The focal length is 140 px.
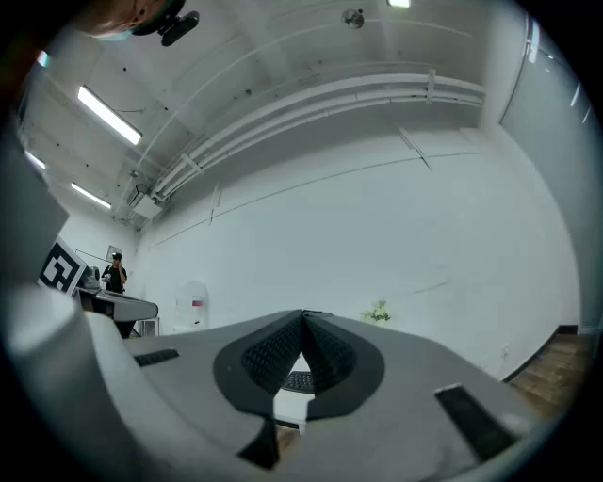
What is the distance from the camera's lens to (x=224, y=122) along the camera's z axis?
157.3cm

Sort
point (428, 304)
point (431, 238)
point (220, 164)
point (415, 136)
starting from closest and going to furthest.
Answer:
point (428, 304), point (431, 238), point (415, 136), point (220, 164)

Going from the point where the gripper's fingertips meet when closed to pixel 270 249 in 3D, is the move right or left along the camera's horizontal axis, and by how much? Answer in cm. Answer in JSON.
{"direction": "left", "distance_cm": 27.0}

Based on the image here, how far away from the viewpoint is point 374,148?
1.336m

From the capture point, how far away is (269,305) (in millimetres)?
1085

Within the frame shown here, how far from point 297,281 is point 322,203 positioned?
2.313ft

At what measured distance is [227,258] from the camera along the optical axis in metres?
1.429

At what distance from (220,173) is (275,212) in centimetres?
165.3

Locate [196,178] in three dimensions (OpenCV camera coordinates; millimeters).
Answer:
(-2288, -1331, 2552)

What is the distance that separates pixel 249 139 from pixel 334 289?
1.871 m

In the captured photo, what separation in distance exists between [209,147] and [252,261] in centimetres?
157.6

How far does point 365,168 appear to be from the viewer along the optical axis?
1226 mm

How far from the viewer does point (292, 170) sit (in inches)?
63.34

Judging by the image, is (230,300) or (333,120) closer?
(230,300)

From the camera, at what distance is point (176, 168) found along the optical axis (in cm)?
165.5

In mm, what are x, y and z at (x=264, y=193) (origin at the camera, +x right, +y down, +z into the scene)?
(-427, -528, 1565)

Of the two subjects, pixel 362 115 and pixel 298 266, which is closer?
pixel 298 266

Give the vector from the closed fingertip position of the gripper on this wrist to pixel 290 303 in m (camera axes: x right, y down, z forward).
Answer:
(-0.076, 0.441, 0.929)

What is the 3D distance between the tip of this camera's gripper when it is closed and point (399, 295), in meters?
1.007

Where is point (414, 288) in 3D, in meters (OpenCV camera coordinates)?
(0.752, 0.330, 0.778)

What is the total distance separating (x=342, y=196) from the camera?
1210mm

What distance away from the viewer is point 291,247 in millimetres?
1206

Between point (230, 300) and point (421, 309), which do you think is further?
point (230, 300)

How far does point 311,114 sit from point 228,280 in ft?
6.450

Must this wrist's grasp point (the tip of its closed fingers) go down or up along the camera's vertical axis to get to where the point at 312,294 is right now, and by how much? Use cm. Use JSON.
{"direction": "down", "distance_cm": 35.3}

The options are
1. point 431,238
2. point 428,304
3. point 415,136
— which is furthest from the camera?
point 415,136

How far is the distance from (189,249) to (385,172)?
2.619 metres
